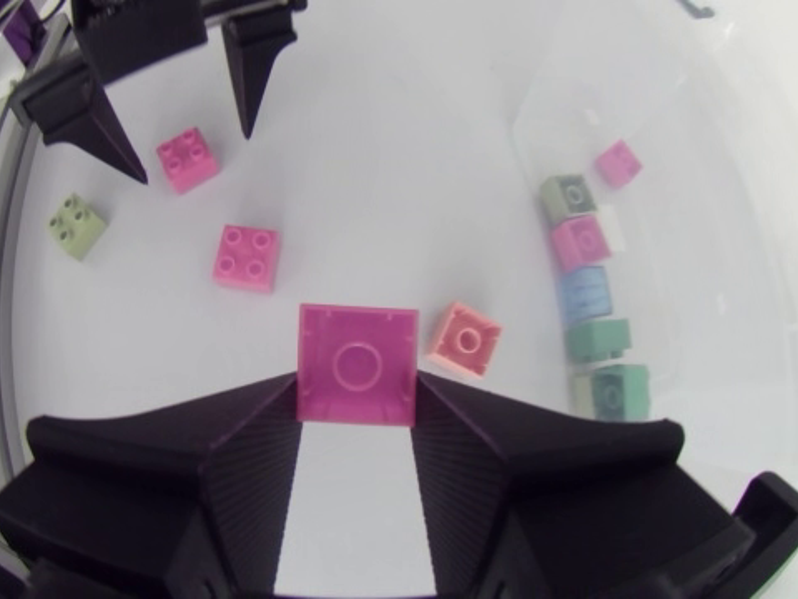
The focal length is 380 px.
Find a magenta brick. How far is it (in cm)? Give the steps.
Pixel: (356, 356)
Edge pixels: (299, 362), (415, 367)
Size in the image = sqrt((415 - 299)**2 + (367 - 362)**2) = 116 px
True size ~ 3.1 cm
Depth = focal length * true size / size in the image = 380 * 3.1 / 116 = 10.2 cm
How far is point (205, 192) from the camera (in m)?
0.223
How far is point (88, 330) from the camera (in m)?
0.190
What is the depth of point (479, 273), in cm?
22.6
